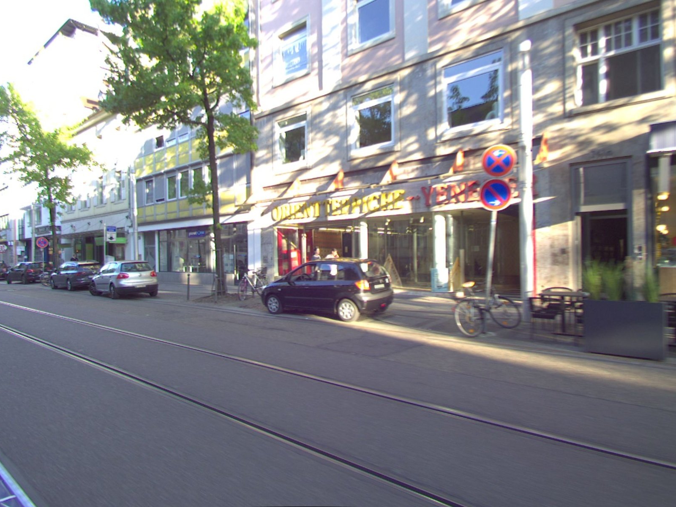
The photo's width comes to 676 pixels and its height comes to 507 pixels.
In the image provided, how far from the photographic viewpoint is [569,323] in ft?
29.8

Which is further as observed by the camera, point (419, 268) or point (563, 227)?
point (419, 268)

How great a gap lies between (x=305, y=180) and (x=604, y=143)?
33.5ft

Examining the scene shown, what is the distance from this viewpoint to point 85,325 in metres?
9.27

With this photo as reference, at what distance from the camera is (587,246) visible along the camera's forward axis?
12.4m

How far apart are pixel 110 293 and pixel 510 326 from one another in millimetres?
14388

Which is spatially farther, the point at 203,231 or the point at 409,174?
the point at 203,231

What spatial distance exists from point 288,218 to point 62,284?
12.6 m

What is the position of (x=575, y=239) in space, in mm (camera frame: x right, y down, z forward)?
(6228, -349, 11630)

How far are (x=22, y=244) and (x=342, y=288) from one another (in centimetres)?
4917

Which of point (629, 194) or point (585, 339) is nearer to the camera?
point (585, 339)

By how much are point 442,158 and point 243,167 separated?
32.5 ft

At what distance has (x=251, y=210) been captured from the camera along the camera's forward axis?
19246mm

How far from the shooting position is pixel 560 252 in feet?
38.5

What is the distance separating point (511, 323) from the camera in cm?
891

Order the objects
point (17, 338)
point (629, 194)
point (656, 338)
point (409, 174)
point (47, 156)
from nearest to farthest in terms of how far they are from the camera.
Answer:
point (656, 338) < point (17, 338) < point (629, 194) < point (409, 174) < point (47, 156)

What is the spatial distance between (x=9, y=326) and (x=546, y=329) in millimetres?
11623

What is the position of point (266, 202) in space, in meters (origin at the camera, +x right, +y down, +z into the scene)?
(-2.87, -1.99, 16.62)

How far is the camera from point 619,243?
20.3m

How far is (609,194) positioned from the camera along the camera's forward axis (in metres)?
11.2

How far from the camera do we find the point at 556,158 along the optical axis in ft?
38.7

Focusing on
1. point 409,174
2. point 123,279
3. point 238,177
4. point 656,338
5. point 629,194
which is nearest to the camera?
point 656,338

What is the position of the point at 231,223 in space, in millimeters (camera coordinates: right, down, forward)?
(-5150, -1414, 19969)
